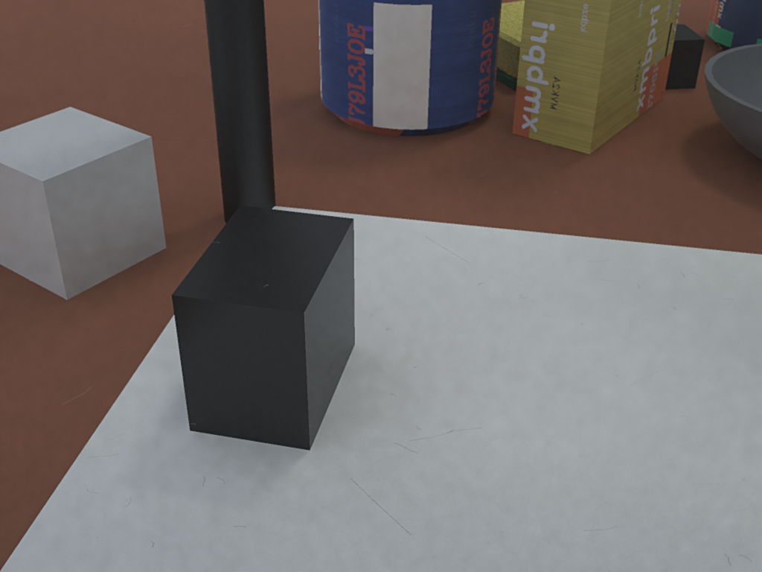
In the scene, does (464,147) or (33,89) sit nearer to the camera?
(464,147)

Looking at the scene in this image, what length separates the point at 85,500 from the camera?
0.231m

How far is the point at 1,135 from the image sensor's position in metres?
0.324

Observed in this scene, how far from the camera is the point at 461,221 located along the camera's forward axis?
36.8 cm

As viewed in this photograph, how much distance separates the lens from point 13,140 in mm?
320

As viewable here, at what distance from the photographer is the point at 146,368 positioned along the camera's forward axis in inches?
10.87

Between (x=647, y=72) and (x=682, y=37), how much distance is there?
51mm

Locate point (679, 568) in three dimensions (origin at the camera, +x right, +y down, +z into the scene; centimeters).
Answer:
(6.9, 6.5, 21.4)

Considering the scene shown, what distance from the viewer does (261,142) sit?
344mm

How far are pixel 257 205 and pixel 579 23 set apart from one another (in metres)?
0.161

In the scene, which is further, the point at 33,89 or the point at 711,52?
the point at 711,52

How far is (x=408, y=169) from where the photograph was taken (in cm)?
40.8

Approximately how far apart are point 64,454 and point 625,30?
0.968ft

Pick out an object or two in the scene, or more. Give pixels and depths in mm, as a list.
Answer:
- block [77,200]: 307 mm

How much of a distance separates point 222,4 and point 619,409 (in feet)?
0.609

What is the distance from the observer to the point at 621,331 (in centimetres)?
29.4

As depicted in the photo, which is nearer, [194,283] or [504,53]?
[194,283]

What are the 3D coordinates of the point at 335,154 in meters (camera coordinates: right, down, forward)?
(-0.021, -0.060, 0.421)
